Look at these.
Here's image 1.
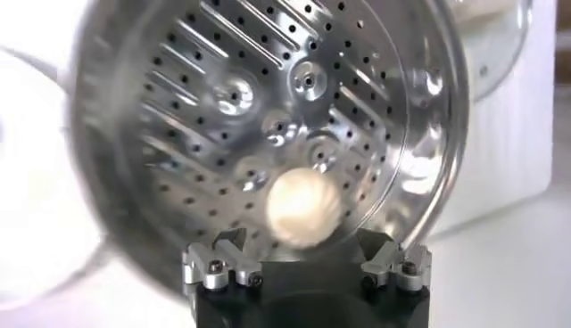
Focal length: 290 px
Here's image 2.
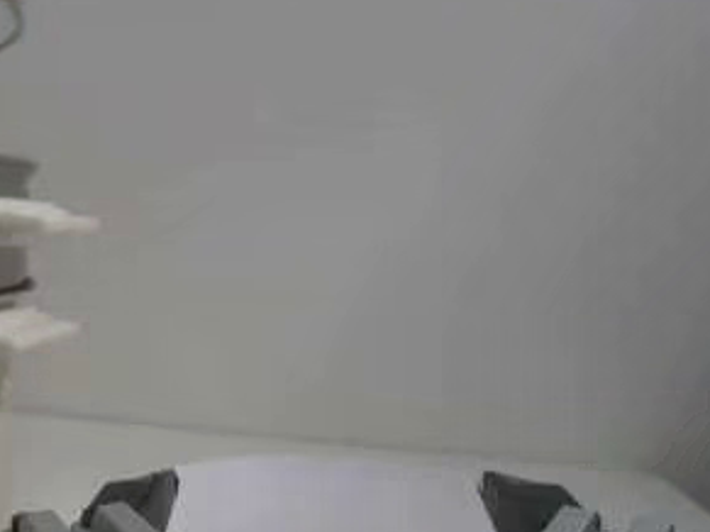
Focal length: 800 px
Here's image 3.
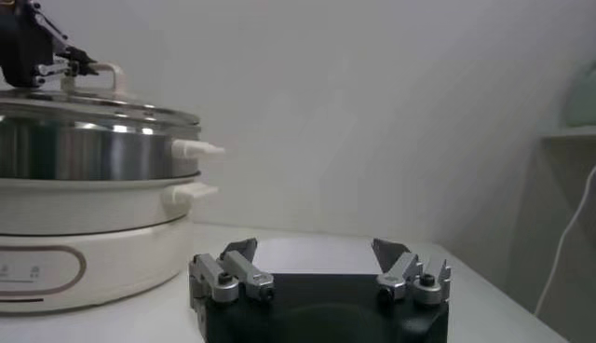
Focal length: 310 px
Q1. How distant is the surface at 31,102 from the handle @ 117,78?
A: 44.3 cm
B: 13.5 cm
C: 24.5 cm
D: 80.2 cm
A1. B

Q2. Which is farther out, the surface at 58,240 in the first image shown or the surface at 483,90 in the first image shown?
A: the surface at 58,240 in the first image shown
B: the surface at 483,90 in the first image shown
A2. B

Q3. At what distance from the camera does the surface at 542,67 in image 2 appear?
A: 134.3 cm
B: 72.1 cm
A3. B

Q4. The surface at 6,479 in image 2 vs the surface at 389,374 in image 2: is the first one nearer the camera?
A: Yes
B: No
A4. A

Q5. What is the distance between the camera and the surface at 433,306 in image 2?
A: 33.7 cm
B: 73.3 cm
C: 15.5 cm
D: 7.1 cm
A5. B

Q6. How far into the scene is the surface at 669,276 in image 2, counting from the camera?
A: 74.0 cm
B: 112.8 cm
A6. A

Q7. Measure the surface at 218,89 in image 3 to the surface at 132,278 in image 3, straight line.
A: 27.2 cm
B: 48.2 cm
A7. B

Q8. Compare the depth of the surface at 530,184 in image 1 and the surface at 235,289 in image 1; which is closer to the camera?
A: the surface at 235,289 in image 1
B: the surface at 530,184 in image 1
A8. A

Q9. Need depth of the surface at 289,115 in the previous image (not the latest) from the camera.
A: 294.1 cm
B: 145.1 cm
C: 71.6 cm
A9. C

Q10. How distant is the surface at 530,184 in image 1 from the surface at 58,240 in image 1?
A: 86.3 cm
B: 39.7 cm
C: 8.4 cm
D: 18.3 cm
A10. A

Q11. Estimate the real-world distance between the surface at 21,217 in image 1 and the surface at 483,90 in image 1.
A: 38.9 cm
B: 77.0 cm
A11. B

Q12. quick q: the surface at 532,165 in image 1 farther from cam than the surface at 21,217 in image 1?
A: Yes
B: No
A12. A

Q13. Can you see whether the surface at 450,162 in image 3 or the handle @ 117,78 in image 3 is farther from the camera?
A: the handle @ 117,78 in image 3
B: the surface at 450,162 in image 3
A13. B

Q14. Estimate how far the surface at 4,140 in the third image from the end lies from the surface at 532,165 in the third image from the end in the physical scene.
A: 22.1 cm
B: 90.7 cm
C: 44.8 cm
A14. B

